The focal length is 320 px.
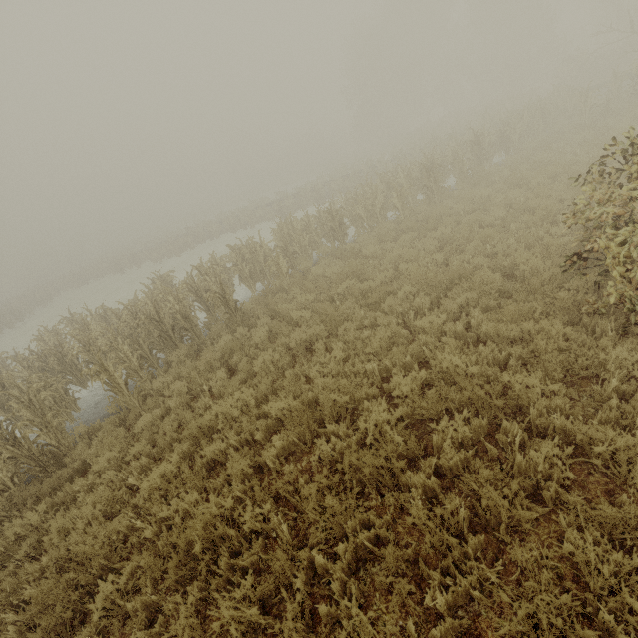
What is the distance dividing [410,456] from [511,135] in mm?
17388

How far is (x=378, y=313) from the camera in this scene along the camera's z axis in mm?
7188

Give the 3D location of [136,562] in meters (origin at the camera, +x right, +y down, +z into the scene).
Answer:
(-2.43, 3.24, 4.25)

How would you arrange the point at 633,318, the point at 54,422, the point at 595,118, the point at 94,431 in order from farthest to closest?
the point at 595,118, the point at 94,431, the point at 54,422, the point at 633,318

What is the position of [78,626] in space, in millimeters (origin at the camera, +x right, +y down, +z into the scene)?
(-2982, 3809, 3951)

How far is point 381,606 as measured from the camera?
311 centimetres

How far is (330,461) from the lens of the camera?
4559mm

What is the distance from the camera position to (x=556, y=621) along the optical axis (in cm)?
241

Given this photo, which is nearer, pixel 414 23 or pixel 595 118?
pixel 595 118

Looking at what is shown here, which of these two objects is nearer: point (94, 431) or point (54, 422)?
point (54, 422)

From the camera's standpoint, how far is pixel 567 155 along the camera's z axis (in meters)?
12.3

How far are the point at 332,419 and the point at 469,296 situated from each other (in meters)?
3.60

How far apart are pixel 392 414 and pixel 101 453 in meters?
5.32

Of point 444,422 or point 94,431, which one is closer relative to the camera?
point 444,422

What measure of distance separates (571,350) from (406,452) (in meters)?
2.68

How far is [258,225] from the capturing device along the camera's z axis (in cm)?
2909

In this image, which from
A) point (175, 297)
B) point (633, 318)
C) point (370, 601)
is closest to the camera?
point (370, 601)

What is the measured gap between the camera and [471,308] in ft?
20.0

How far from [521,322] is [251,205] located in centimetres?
3459

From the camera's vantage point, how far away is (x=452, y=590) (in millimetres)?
2824

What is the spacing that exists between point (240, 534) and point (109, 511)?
2.71 metres

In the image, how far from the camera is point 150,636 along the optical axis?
3.47 m
